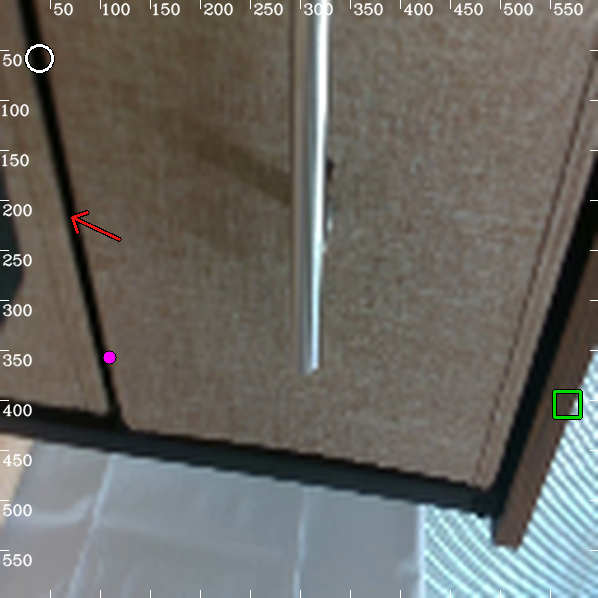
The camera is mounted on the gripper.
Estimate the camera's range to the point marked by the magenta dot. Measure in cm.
Roughly 29.4 cm

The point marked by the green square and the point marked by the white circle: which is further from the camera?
The point marked by the green square

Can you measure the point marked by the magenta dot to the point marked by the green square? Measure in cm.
Roughly 22.2 cm

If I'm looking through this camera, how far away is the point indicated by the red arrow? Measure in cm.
Roughly 25.6 cm

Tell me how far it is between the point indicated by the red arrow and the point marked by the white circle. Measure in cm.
Roughly 5.4 cm

